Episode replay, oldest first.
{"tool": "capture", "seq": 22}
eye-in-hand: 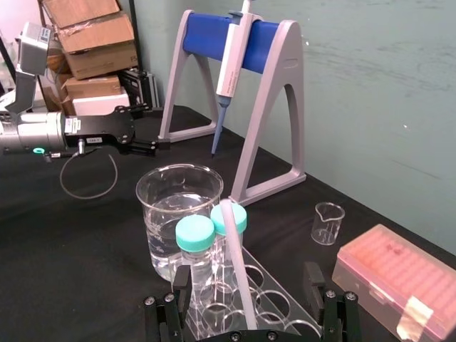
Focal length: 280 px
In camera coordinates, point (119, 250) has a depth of thirty-eight centimetres.
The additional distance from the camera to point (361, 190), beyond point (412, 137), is fifteen centimetres.
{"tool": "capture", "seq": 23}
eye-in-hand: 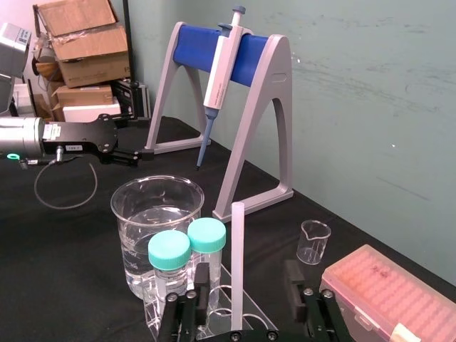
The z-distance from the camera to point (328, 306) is fourteen centimetres.
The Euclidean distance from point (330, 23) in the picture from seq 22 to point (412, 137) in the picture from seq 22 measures thirty-four centimetres.
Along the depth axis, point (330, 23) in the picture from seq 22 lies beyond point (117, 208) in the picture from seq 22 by twenty-four centimetres.
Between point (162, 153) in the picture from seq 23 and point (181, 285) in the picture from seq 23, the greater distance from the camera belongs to point (162, 153) in the picture from seq 23.
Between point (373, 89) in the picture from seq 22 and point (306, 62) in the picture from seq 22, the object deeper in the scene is point (306, 62) in the picture from seq 22.
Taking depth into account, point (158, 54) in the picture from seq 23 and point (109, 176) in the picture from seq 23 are one hundred ten centimetres apart.
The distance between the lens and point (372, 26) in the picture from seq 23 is sixty centimetres.
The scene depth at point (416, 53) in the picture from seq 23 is fifty-five centimetres.
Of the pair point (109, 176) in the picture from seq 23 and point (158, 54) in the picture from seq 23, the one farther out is point (158, 54) in the picture from seq 23.
